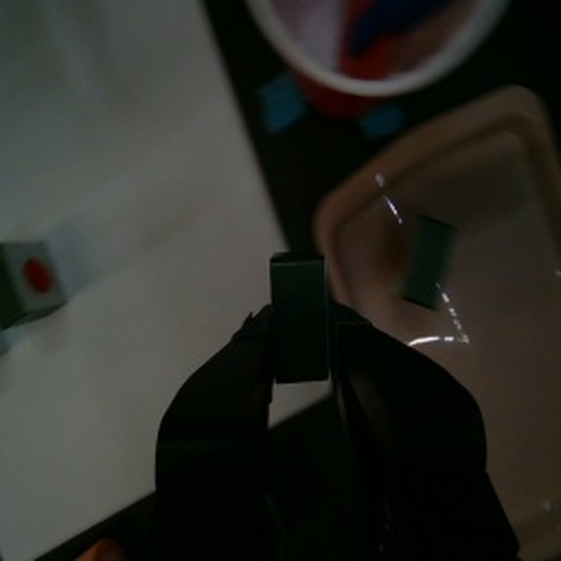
### Tell me the distance from the camera to point (9, 200). Report lengths in inches. Tell me briefly.
9.5 in or so.

### For my depth test, please say which of point (108, 430) and the pink tray at (489, 187) is the farther object. Tell me briefly.
point (108, 430)

### Compute the depth of point (382, 253) in camera coordinates. Report lengths in inches. Answer in a sentence.
It's 8.6 in away.

### Of point (439, 375) and point (143, 327), which one is farther from the camera? Answer in a sentence.
That would be point (143, 327).

### Tell me the distance between the pink tray at (489, 187) and point (345, 165). Report lengths in inches. Tell me briefly.
Looks like 3.5 in.

### So how far away from us is point (340, 202) in this picture, in inches? Tell me briefly.
Roughly 8.4 in from the viewpoint.

